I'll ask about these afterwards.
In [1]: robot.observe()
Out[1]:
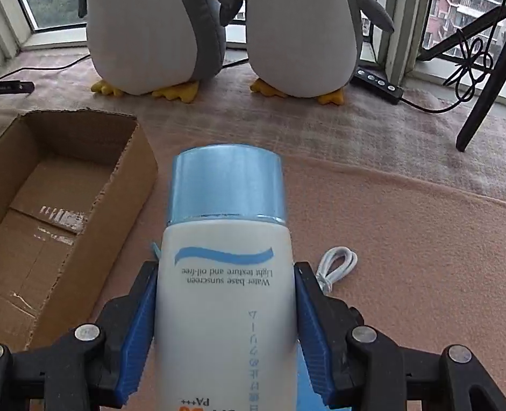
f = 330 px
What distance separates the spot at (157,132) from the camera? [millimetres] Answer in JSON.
{"value_mm": 338}

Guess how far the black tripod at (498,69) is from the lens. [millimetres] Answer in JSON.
{"value_mm": 244}

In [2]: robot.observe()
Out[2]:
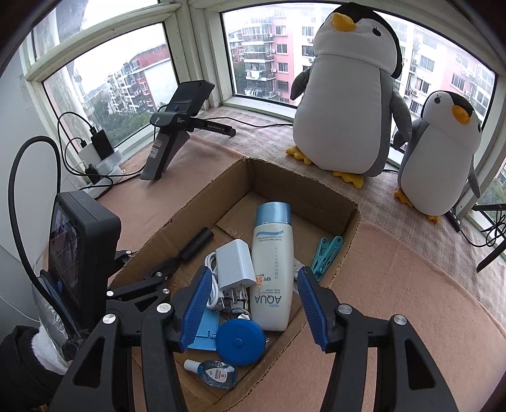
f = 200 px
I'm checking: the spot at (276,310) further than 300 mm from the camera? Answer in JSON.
{"value": false}

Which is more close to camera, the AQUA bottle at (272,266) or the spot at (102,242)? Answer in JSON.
{"value": "spot at (102,242)"}

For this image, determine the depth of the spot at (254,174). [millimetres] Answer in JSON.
{"value_mm": 272}

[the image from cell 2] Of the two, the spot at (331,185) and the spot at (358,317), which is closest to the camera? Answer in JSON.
{"value": "spot at (358,317)"}

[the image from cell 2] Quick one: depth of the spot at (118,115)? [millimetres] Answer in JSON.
{"value_mm": 382}

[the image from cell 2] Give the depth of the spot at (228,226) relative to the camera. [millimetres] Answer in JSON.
{"value_mm": 262}

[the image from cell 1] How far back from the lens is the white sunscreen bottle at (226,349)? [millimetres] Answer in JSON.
{"value_mm": 89}

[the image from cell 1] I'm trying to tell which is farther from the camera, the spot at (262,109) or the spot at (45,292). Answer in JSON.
{"value": "spot at (262,109)"}

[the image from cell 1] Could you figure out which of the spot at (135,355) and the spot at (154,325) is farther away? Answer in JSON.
{"value": "spot at (154,325)"}

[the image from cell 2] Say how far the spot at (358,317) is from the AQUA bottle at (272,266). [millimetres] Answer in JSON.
{"value_mm": 130}

